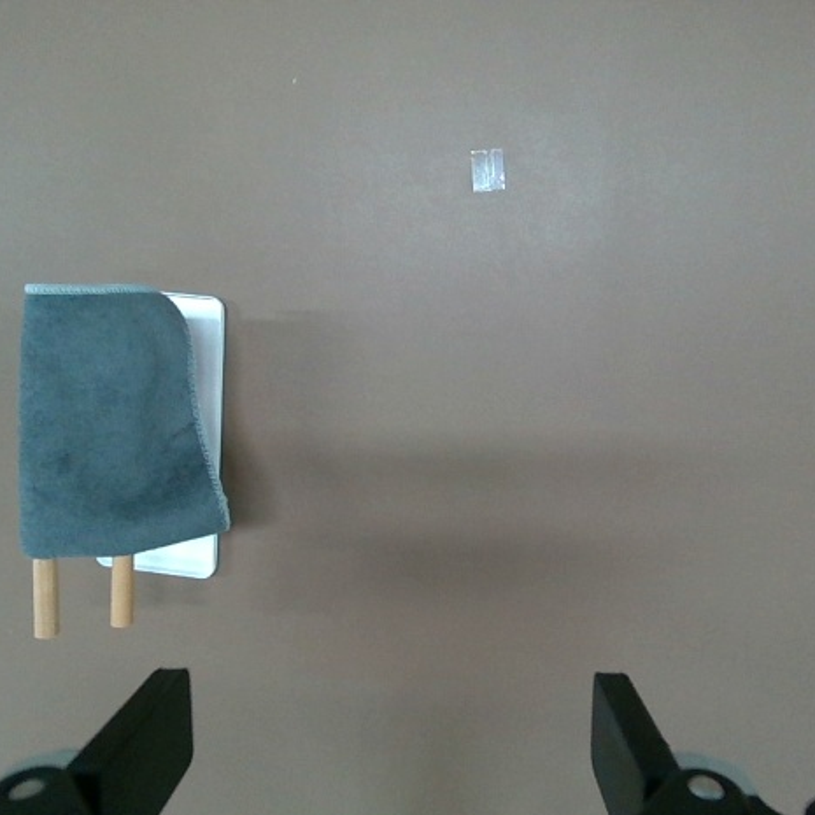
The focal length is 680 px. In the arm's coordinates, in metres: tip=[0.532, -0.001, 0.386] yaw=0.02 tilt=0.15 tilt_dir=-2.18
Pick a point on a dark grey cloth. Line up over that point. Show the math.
Dark grey cloth: pixel (120, 477)
Going straight down, the gripper lands at: (468, 404)
Error right in the picture ≈ -0.232 m
Error up in the picture ≈ -0.029 m
Picture right, in the arm's axes = (cos(yaw), sin(yaw)) = (cos(0.02), sin(0.02)) = (1.000, 0.020)
Picture up, in the arm's axes = (-sin(yaw), cos(yaw)) = (-0.020, 1.000)
Move = error right × picture right + error up × picture up = -0.232 × (1.000, 0.020) + (-0.029) × (-0.020, 1.000) = (-0.231, -0.034) m
Target = tip + move = (0.532, -0.001) + (-0.231, -0.034) = (0.301, -0.035) m
Length of the move = √((-0.231)² + (-0.034)²) = 0.233 m
Lined up before moving (within 0.02 m)? 0.233 ≥ 0.02, so no
